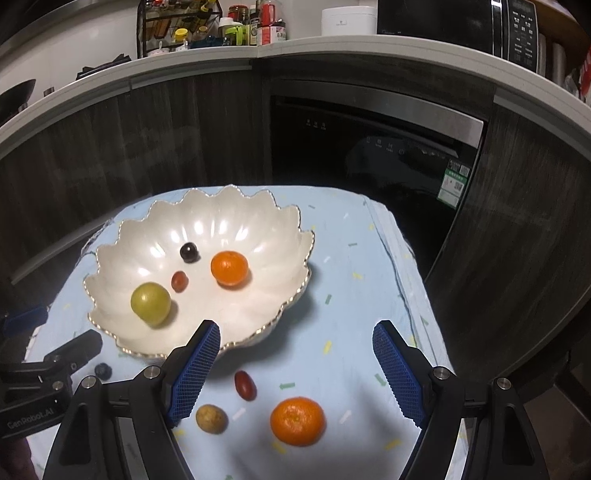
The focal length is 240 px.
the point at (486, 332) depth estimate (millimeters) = 374
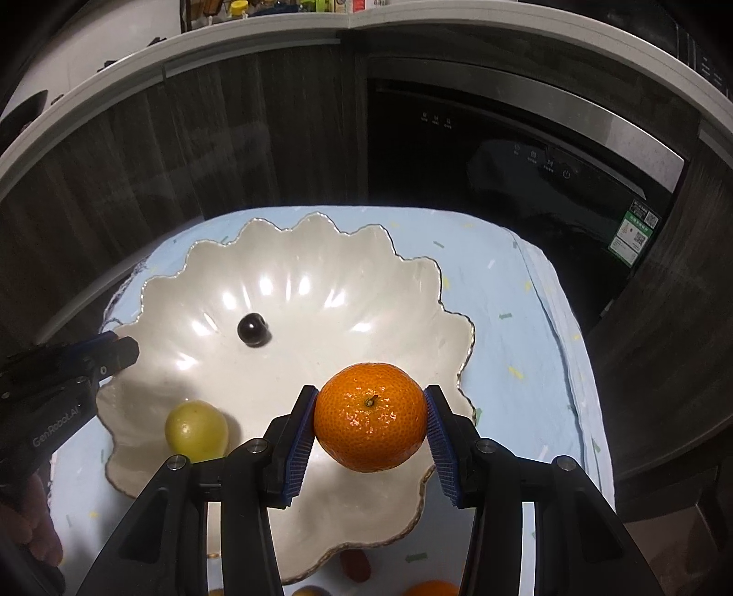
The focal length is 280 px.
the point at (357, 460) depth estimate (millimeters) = 92
